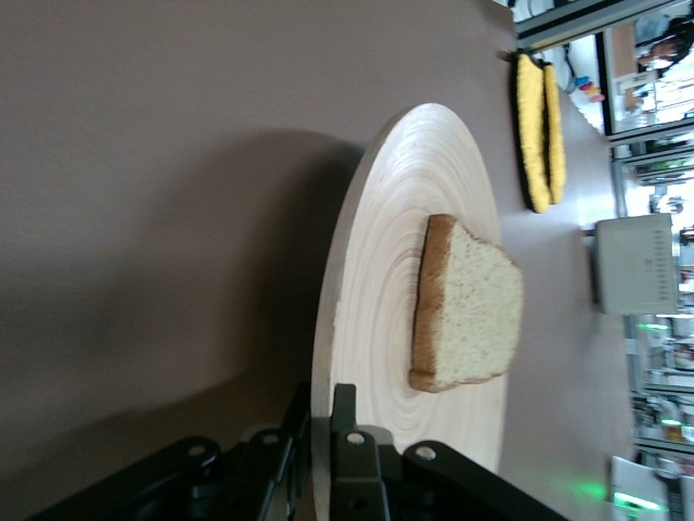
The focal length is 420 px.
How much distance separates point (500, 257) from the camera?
310 millimetres

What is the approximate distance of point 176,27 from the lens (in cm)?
18.4

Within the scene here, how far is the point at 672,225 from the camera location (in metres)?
0.973

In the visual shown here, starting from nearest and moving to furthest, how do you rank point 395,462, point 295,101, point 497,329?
point 395,462
point 295,101
point 497,329

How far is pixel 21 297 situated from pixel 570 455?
0.833 meters

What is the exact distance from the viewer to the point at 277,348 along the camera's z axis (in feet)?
0.709

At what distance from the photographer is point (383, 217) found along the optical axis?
0.225m

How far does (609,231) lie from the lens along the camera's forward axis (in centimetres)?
103.0

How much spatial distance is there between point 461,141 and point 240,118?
0.140m

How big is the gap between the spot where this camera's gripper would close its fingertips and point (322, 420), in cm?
3.0

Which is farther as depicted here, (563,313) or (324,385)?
(563,313)

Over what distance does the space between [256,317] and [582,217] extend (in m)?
1.020

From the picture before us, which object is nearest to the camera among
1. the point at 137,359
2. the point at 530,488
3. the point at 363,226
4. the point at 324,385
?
the point at 324,385

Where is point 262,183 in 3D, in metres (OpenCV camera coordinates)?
(-0.045, -0.042, 0.217)

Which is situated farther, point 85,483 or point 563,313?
point 563,313

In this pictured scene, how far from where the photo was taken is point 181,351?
6.89 inches

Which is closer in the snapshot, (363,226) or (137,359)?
(137,359)

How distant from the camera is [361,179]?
17.2 centimetres

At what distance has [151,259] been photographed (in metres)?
0.168

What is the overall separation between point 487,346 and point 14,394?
0.267 meters

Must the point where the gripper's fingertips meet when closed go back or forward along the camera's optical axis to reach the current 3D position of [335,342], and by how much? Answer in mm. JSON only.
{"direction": "back", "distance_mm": 20}

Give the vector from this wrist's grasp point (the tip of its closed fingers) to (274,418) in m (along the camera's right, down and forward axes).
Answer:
(-0.028, 0.015, 0.047)

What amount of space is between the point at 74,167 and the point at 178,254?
0.049m

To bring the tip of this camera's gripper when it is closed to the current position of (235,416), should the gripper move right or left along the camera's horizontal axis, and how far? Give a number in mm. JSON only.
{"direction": "left", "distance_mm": 43}

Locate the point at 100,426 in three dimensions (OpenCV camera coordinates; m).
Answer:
(-0.089, 0.057, 0.149)

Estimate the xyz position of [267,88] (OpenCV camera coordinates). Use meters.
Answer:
(-0.045, -0.095, 0.225)
